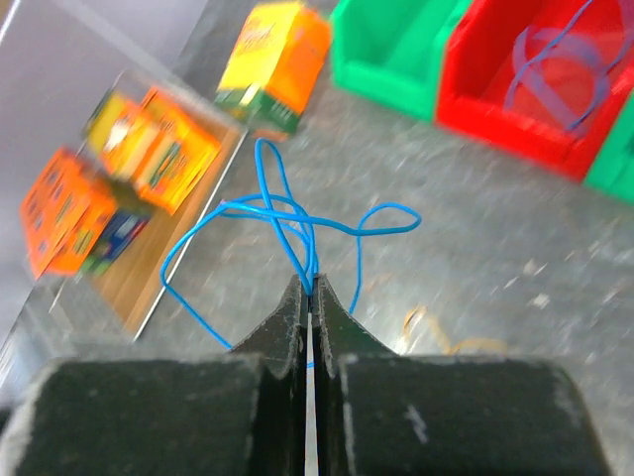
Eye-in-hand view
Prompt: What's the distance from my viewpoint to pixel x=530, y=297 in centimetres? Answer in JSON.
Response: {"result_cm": 27.8}

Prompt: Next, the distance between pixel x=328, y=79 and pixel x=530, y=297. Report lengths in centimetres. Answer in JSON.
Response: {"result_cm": 30.6}

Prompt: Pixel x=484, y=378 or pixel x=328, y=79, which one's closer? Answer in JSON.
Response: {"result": "pixel x=484, y=378"}

